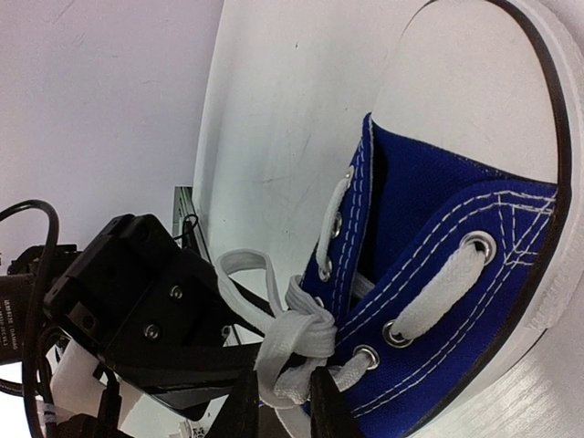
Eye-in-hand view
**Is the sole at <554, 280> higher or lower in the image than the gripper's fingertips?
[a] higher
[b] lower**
[a]

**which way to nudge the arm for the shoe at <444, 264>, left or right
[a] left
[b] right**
[b]

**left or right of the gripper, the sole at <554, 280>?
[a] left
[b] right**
[b]

